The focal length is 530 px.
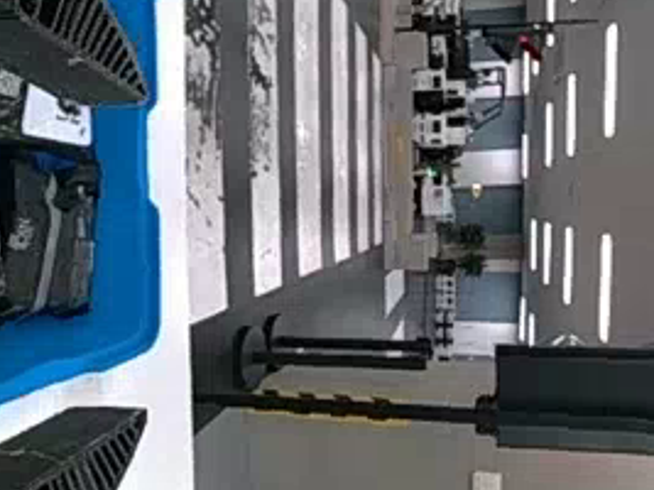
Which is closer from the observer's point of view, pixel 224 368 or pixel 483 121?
pixel 224 368

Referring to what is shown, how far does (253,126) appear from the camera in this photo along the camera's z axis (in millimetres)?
2743

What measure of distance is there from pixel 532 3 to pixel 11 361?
10.903 m

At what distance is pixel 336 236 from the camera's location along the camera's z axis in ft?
14.591

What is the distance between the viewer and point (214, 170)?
7.656ft

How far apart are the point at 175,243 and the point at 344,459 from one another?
219.7 cm

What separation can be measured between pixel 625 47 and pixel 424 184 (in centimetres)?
415.6

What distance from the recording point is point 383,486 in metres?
2.492

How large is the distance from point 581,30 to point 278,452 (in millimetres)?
7237

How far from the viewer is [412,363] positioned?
96.77 inches

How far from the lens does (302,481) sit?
260.2 cm

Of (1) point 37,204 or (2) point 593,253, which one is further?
(2) point 593,253

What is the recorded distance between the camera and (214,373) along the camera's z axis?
2339 mm

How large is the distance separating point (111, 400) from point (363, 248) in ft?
16.516

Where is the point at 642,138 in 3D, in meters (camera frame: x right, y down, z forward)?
(3.018, -1.018, 4.953)

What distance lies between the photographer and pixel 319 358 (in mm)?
2552

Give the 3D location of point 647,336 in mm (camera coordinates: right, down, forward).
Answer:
(2865, 823, 4597)

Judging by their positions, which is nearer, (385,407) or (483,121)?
(385,407)

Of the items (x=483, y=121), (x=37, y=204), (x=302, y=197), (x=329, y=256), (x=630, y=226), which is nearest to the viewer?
(x=37, y=204)

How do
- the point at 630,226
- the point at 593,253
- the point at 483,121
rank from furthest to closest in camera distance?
1. the point at 483,121
2. the point at 593,253
3. the point at 630,226

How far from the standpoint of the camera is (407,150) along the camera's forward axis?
25.035ft

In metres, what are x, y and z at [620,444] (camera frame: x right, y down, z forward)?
(0.929, 0.633, 1.622)

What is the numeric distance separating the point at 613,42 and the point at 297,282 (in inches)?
193.52
